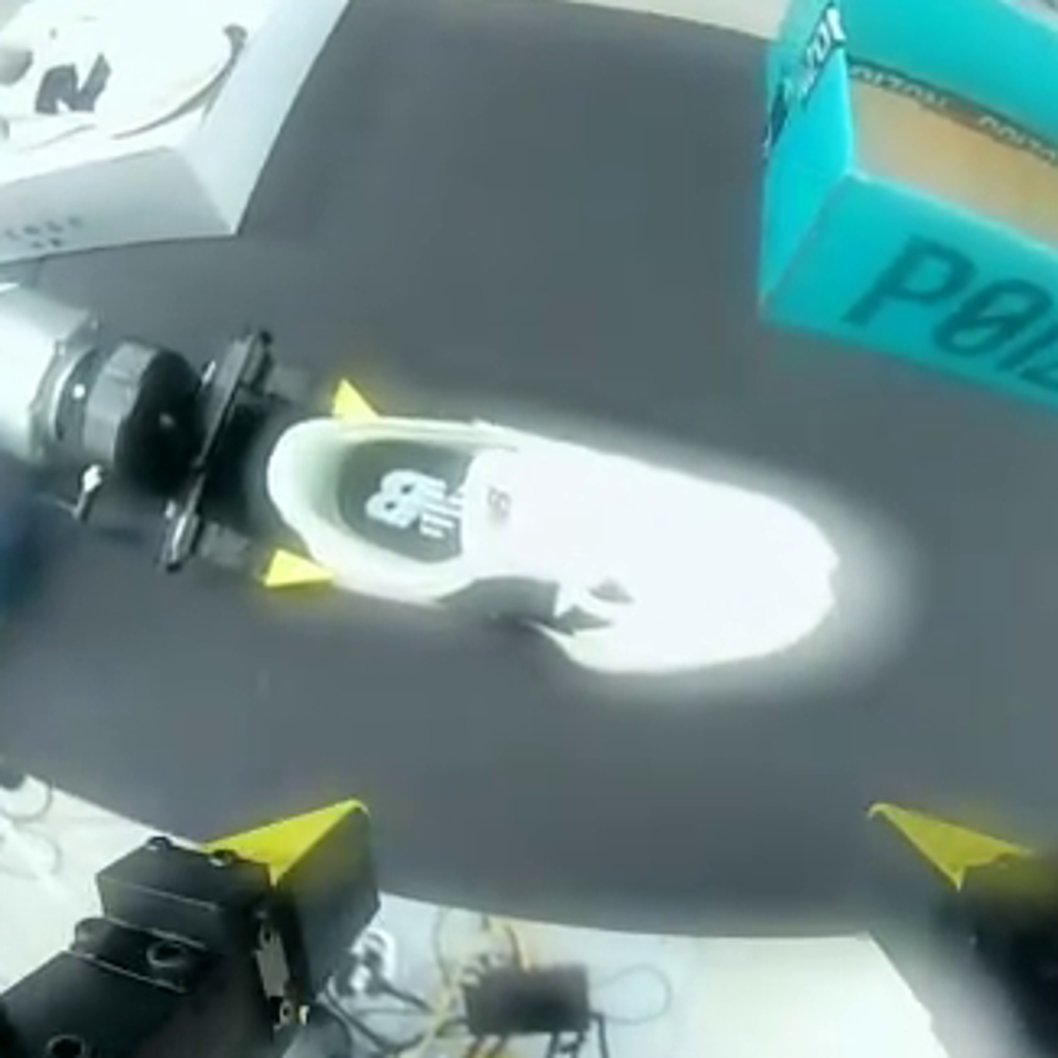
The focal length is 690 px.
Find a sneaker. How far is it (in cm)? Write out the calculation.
Location: (555, 545)
Endpoints: (527, 623), (576, 444)
Size in the image = √((576 - 527)² + (623 - 444)²) = 186 px
Actual size ≈ 8.9 cm
Distance = focal length × actual size / size in the image = 690 × 8.9 / 186 = 33.0 cm
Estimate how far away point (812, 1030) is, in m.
1.03
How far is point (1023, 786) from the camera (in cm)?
41.3
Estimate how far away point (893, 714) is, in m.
0.41
